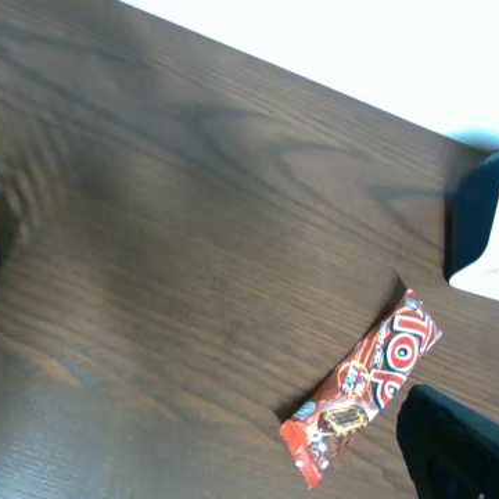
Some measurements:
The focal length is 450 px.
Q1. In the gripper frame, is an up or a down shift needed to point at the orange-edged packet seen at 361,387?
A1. Go down.

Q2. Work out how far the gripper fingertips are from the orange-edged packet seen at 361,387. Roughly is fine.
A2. 30 centimetres from the fingertips.

